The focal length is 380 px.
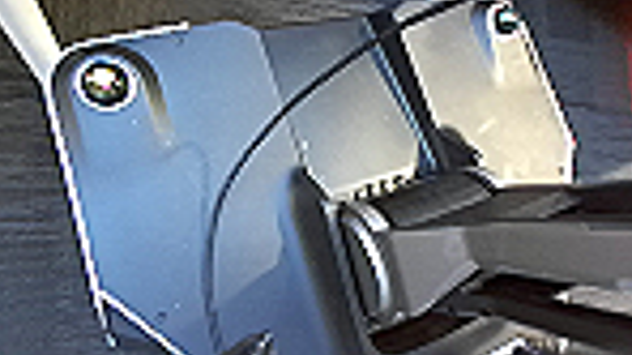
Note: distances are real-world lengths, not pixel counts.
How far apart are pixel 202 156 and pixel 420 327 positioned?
0.311m

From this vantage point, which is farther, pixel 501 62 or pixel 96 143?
pixel 501 62

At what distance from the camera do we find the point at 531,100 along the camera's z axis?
57.1 centimetres

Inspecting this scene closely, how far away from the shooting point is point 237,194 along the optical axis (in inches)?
15.80

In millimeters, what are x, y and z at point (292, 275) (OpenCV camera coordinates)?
(-24, 103, 398)

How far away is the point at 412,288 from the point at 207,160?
23.8cm

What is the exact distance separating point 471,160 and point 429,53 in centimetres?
15.9

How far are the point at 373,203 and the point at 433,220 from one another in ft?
0.229

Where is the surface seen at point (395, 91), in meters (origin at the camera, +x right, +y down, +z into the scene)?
(0.110, -0.119, 0.535)

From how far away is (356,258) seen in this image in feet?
1.209

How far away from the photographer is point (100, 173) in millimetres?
367

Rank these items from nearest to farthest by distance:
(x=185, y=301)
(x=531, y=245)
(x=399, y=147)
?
(x=531, y=245)
(x=185, y=301)
(x=399, y=147)

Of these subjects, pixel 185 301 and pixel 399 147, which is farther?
pixel 399 147

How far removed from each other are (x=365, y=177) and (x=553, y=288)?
25.5 cm

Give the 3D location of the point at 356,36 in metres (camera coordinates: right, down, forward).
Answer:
(0.058, -0.200, 0.550)

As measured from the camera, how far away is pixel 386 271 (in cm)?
33.6

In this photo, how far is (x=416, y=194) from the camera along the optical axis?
1.246 ft

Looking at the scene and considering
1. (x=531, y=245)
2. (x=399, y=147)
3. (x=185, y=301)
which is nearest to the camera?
(x=531, y=245)

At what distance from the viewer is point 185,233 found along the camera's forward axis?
0.378m

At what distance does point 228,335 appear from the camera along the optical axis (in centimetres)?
37.0

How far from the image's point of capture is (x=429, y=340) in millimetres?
409

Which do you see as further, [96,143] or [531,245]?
[96,143]

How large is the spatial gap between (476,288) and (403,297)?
6.5 centimetres
